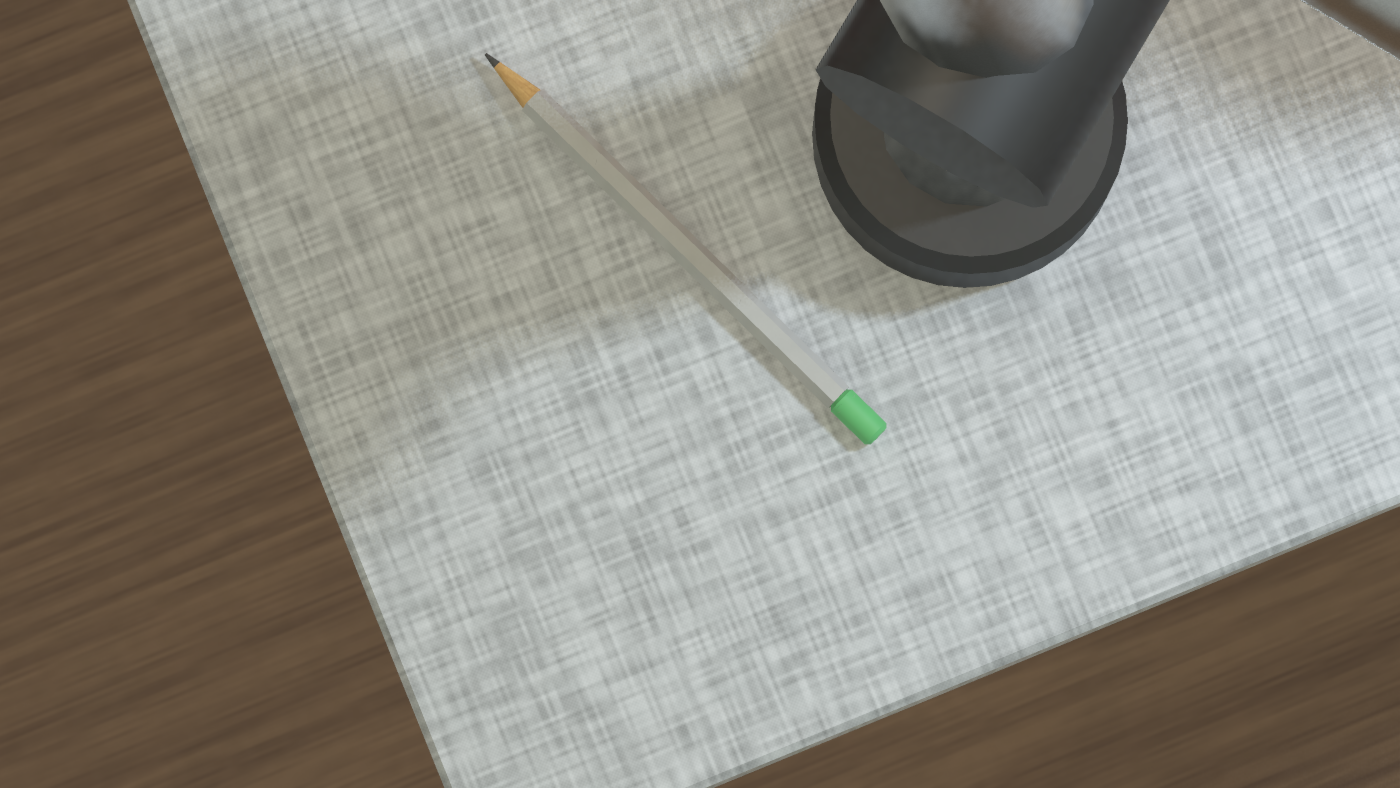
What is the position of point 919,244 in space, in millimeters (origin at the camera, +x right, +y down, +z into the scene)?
(57, -39, 1311)

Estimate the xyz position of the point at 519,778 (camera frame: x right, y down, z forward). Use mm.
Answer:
(-47, 101, 1330)

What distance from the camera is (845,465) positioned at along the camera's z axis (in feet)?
4.39

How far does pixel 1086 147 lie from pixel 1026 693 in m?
0.77

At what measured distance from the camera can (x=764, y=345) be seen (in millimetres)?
1338

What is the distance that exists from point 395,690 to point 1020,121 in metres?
0.95

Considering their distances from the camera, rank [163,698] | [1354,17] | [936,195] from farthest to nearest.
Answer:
1. [163,698]
2. [936,195]
3. [1354,17]

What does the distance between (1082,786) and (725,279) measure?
0.76 m

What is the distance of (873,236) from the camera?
1314 millimetres

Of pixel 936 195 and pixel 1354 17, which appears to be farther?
pixel 936 195

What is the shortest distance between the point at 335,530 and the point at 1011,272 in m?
0.78

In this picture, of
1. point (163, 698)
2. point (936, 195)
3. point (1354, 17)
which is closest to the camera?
point (1354, 17)

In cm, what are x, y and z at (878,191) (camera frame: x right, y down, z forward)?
(4.6, -5.2, 131.2)

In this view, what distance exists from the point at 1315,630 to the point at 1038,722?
119 millimetres

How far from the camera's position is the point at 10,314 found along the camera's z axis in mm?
2075

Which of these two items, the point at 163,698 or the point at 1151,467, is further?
the point at 163,698

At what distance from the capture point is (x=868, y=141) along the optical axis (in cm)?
131.4

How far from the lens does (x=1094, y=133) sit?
131.4 cm

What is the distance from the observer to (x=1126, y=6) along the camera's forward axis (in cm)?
115.5

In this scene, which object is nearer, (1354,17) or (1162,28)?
(1354,17)

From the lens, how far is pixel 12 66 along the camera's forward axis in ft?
6.85

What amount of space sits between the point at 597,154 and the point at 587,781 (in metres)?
0.17

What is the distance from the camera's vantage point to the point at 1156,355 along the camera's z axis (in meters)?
1.34
